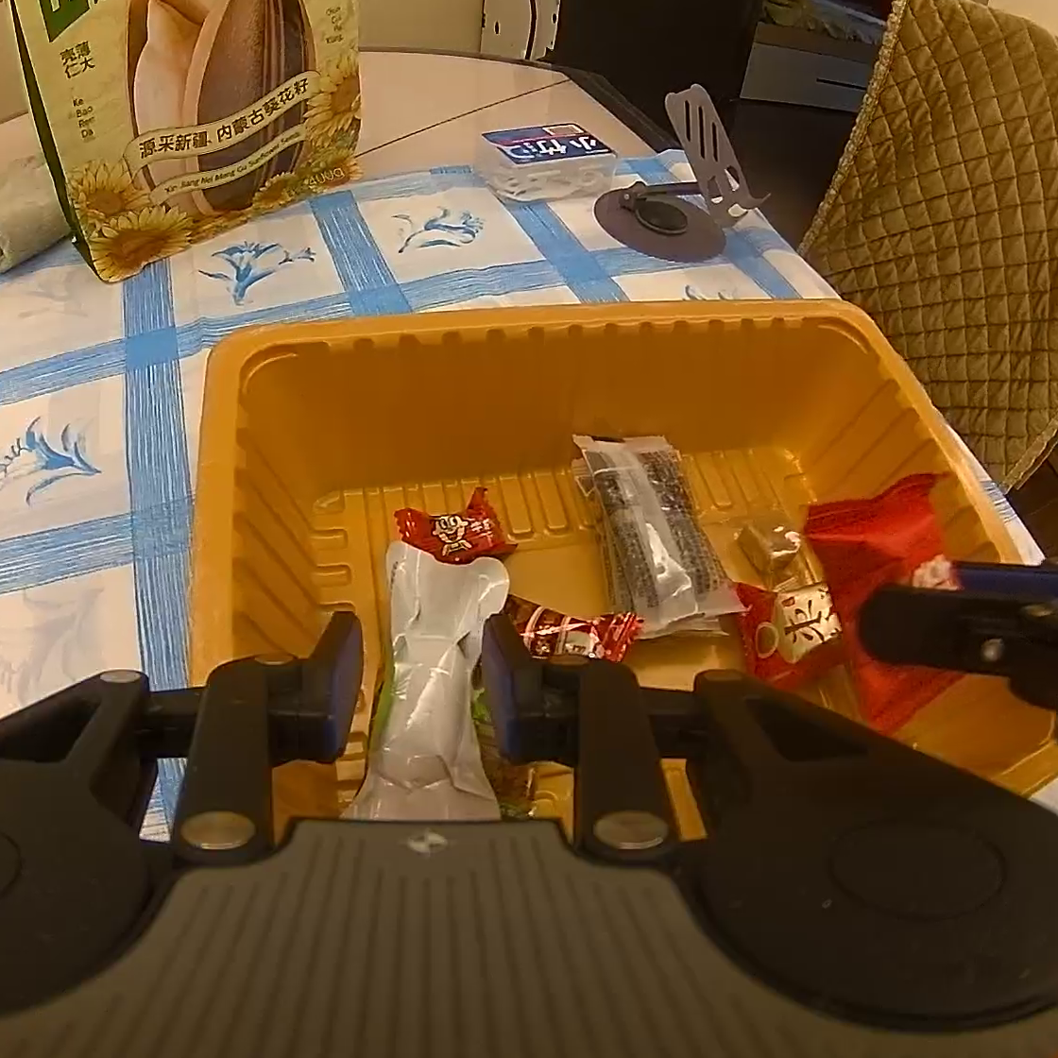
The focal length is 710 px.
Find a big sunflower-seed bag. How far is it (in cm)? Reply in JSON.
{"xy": [190, 68], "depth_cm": 31.4}
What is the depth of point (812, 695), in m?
0.220
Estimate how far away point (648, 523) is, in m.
0.244
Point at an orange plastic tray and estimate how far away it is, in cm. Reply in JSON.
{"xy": [539, 361], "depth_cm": 25.7}
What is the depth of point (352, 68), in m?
0.386
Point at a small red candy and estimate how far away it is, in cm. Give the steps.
Pixel: (450, 533)
Endpoints: (410, 545), (498, 520)
Size in the image = sqrt((498 - 410)**2 + (545 - 520)**2) = 91 px
Real size ~ 3.4 cm
Distance from the camera = focal length * real size / size in the image = 710 * 3.4 / 91 = 26.5 cm
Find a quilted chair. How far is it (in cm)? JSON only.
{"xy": [1012, 238], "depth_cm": 51.2}
